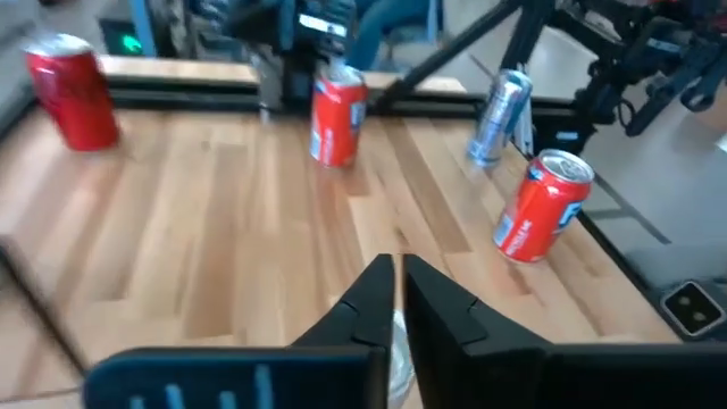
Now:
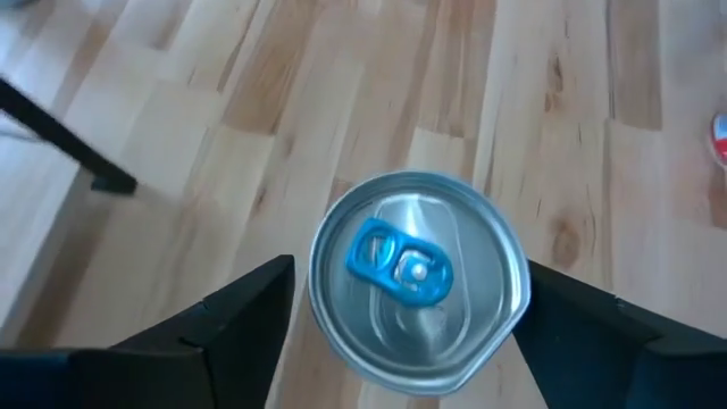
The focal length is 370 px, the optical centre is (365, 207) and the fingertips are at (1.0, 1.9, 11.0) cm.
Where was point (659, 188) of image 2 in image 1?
[486, 283]
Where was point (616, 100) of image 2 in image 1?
[441, 241]
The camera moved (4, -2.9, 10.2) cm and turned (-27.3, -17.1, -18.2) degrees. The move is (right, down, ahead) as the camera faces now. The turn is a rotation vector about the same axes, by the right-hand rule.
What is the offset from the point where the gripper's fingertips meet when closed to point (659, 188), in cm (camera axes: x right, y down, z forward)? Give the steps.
Match in image 1: (486, 283)
Lens distortion: too large to triangulate
Estimated depth ~ 25.0 cm
Right of the camera ~ 20.2 cm
Down from the camera ~ -1.4 cm
Offset = (right, down, depth) - fingertips = (20.2, -1.4, 25.0) - (1.0, 1.9, 11.0) = (19.2, -3.3, 14.0) cm
Would the fingertips close on that exact spot? no
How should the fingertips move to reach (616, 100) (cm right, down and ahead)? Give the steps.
Match in image 1: (441, 241)
Lens distortion: small, but there's too little parallax to triangulate reliably
Estimated depth ~ 26.9 cm
Right of the camera ~ 18.5 cm
Down from the camera ~ -7.9 cm
Offset = (right, down, depth) - fingertips = (18.5, -7.9, 26.9) - (1.0, 1.9, 11.0) = (17.5, -9.8, 15.9) cm
Would the fingertips close on that exact spot? no
